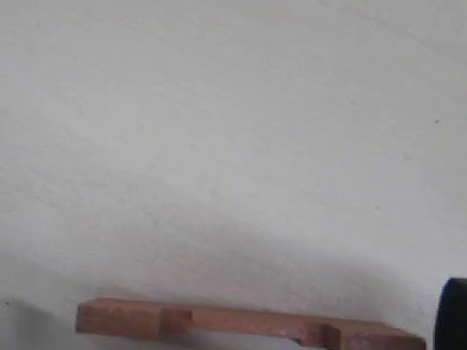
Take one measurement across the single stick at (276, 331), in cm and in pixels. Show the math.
True span: about 7.5 cm
Edges: (77, 312), (425, 346)
Span in pixels = sqrt((425 - 77)^2 + (346 - 312)^2) = 350 px
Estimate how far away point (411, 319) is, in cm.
14.8
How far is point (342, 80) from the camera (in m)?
0.159
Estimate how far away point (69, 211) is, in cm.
15.3
